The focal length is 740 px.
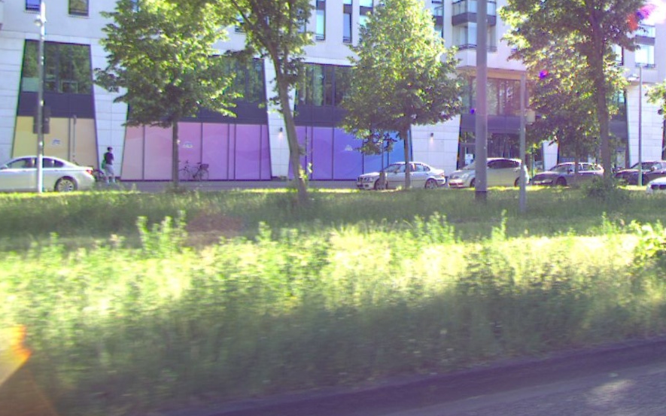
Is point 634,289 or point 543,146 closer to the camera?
point 634,289

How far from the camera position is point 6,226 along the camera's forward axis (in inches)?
512

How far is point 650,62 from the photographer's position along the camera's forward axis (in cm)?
5437

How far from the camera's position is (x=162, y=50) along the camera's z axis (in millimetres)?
25826

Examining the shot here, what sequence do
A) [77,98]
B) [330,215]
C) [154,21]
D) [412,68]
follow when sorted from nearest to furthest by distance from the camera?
1. [330,215]
2. [154,21]
3. [412,68]
4. [77,98]

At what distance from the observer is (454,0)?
48.6m

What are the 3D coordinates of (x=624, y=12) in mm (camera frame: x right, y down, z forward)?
(8679, -5580, 21064)

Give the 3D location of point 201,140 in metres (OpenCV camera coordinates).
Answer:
(-7.30, -3.69, 42.16)

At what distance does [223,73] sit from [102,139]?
13.3 m

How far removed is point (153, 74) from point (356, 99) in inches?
352

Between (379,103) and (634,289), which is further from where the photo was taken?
(379,103)

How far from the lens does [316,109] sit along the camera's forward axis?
45.0 metres

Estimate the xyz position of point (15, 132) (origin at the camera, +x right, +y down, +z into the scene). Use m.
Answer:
(-15.68, -3.73, 38.14)

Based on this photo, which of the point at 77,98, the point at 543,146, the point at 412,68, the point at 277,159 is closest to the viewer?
the point at 412,68

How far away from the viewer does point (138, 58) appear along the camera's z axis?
27.3 meters

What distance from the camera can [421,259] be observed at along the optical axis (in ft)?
27.1

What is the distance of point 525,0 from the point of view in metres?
20.6

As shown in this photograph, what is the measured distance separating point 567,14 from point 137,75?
14.5m

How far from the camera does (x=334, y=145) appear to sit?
45797mm

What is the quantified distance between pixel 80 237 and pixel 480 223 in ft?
23.5

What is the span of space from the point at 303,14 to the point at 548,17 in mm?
8657

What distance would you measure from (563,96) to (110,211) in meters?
26.6

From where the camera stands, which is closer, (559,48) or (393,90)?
(393,90)
